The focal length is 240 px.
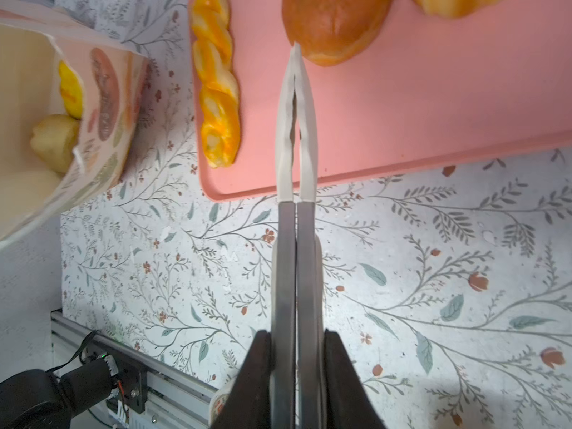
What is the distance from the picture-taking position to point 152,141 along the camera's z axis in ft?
1.26

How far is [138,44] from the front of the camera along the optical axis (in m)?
0.40

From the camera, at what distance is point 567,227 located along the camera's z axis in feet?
0.47

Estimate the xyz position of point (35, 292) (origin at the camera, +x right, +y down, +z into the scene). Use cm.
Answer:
(-59.0, 17.3, 60.4)

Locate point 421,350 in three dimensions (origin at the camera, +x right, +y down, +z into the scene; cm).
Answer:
(10.9, 10.2, 18.9)

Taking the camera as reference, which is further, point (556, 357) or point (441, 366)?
point (441, 366)

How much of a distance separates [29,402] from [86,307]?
200 mm

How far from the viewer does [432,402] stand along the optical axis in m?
0.19

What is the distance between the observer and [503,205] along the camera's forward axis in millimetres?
158

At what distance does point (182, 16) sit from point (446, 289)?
44.3cm

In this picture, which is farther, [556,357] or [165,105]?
[165,105]

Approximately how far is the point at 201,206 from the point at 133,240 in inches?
7.00

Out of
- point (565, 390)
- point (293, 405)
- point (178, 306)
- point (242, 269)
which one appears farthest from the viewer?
point (178, 306)

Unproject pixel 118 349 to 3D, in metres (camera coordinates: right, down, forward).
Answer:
(-0.296, 0.225, 0.449)

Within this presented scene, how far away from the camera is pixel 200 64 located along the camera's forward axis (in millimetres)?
271

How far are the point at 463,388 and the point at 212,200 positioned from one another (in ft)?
0.94

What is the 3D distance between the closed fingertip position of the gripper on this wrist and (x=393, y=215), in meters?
0.14

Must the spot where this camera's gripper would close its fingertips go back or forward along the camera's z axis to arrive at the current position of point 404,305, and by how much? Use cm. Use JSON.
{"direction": "forward", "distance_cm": 9.9}

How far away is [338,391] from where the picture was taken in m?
0.07

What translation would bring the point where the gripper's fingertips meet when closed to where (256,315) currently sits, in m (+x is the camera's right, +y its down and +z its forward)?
(-0.037, 0.059, 0.184)

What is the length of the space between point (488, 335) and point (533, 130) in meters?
0.14

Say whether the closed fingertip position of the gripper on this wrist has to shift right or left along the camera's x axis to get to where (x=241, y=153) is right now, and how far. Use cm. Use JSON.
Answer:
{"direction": "left", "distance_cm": 5.6}

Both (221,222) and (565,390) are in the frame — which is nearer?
(565,390)

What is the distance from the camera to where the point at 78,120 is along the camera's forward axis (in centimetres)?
34.4

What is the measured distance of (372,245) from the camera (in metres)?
0.21

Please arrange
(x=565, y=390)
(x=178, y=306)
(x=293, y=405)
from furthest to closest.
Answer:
(x=178, y=306)
(x=565, y=390)
(x=293, y=405)

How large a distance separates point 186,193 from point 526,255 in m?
0.36
